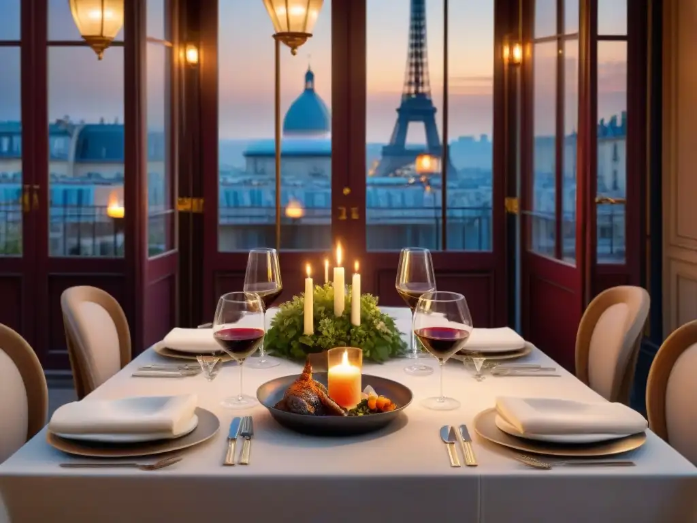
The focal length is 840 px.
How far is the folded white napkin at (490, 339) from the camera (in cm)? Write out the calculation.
Endpoints: (462, 346), (525, 343)
Actual size: about 15.9 cm
Apparent size = sqrt((525 - 462)^2 + (346 - 343)^2) = 63 px
Depth = focal length * actual size / apparent size = 840 * 15.9 / 63 = 212.0 cm
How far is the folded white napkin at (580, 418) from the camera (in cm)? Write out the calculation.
Endpoints: (499, 414), (646, 421)
Actual size: about 23.9 cm
Apparent size = sqrt((646 - 499)^2 + (421 - 414)^2) = 147 px
Depth = focal length * actual size / apparent size = 840 * 23.9 / 147 = 136.6 cm
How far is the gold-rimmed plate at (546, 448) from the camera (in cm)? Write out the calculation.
Endpoints: (473, 419), (639, 447)
Actual size: about 26.7 cm
Apparent size = sqrt((639 - 473)^2 + (447 - 419)^2) = 168 px
Depth = focal length * actual size / apparent size = 840 * 26.7 / 168 = 133.5 cm
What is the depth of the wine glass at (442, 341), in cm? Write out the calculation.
Endpoints: (442, 291), (442, 410)
Actual size: about 22.5 cm
Apparent size = 410 - 291 = 119 px
Depth = focal length * actual size / apparent size = 840 * 22.5 / 119 = 158.8 cm
